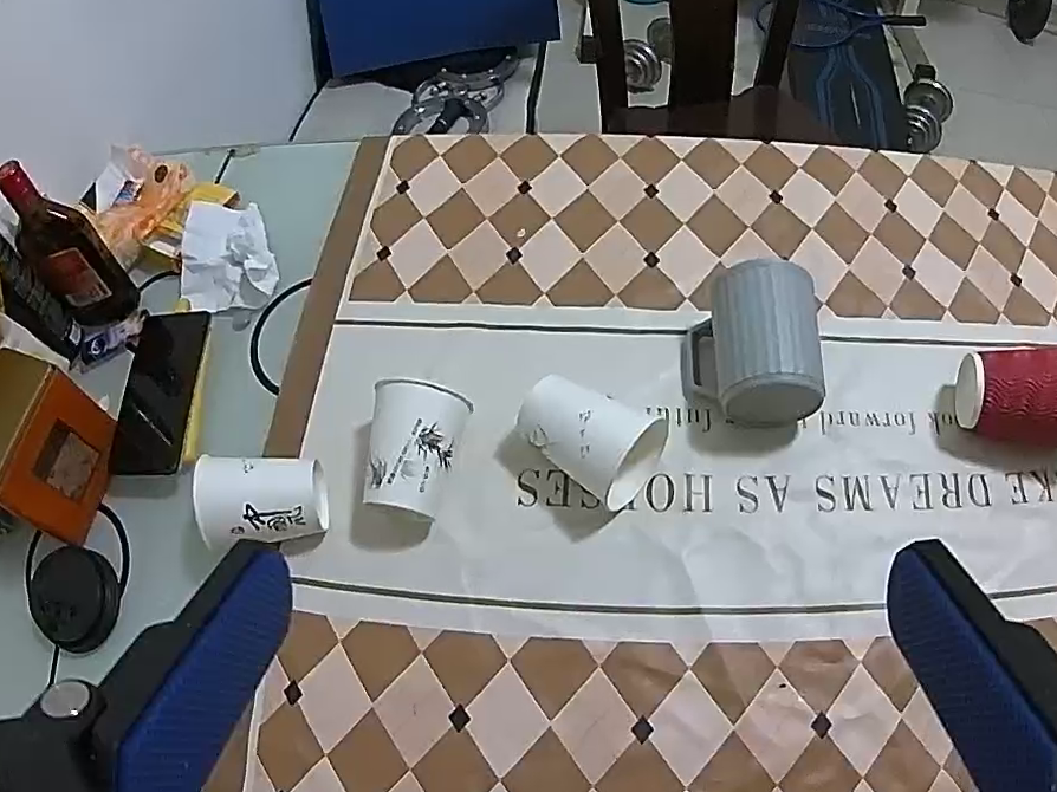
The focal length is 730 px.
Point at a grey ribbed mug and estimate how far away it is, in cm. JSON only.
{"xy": [753, 359], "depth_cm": 48.8}
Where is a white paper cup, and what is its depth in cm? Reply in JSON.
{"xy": [609, 446], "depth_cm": 46.3}
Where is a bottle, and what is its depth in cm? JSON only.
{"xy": [57, 238], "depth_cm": 50.9}
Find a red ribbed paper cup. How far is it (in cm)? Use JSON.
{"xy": [1042, 397], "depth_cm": 47.1}
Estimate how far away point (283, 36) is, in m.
1.097
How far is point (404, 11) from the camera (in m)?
1.197
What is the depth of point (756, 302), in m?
0.508
